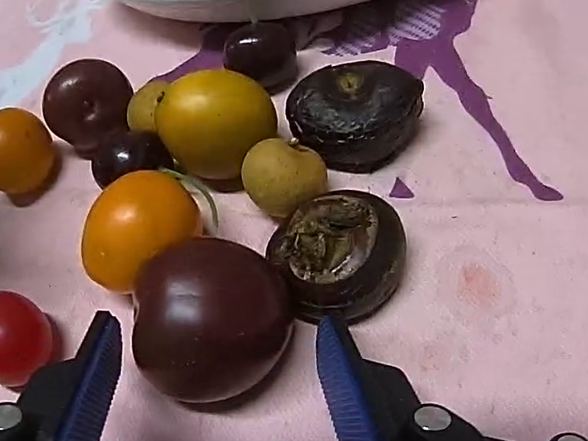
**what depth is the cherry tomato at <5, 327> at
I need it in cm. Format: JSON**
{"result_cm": 13.6}

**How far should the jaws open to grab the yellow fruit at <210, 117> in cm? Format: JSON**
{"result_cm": 3.3}

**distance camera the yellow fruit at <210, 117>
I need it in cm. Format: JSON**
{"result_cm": 15.4}

